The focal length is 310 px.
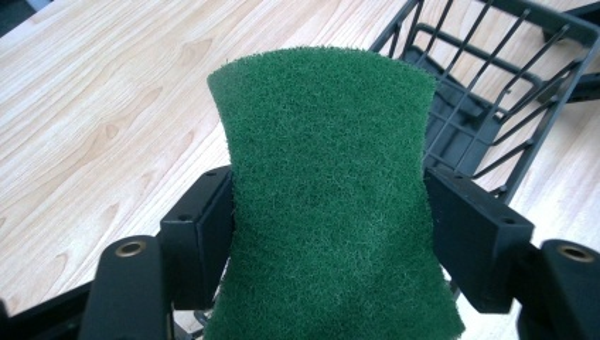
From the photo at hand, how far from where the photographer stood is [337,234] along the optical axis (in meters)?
0.076

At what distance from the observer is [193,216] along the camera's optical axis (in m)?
0.068

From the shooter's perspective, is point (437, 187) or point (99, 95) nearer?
point (437, 187)

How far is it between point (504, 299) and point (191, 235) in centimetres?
7.3

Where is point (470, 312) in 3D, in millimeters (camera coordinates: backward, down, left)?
(-204, 96, -115)

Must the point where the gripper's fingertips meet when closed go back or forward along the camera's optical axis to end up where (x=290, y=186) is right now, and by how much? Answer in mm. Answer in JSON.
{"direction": "back", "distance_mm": 34}

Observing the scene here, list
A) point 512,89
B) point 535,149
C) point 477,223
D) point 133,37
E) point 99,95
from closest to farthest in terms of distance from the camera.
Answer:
point 477,223, point 535,149, point 512,89, point 99,95, point 133,37

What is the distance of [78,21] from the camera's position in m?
0.314

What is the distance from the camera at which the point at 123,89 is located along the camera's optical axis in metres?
0.282

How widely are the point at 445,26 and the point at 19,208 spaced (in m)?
0.405

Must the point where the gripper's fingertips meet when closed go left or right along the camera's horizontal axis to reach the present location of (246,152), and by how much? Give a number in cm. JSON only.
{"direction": "left", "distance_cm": 2.4}

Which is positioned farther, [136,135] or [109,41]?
[109,41]

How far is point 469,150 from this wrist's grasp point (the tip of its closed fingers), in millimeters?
161

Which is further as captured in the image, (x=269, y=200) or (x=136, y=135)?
(x=136, y=135)

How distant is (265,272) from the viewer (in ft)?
0.258

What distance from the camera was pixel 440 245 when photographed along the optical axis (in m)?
0.084

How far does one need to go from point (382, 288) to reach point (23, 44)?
408 millimetres

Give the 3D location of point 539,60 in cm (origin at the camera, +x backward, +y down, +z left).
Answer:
(-26.8, -9.6, -21.3)

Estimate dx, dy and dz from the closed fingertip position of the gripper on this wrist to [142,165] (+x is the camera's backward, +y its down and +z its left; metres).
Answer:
(-0.143, -0.010, 0.141)

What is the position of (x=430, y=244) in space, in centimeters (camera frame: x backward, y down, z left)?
(-8.4, 2.1, -3.7)

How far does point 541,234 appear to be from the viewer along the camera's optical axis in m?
0.218

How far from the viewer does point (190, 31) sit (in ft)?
0.990

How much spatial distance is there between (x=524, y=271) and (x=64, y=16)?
16.81 inches

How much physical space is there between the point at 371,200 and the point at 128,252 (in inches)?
2.23

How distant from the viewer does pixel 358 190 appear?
0.254 feet

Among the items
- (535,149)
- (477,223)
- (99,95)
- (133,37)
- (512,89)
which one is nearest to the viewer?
(477,223)

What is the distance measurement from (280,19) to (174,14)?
11.0 centimetres
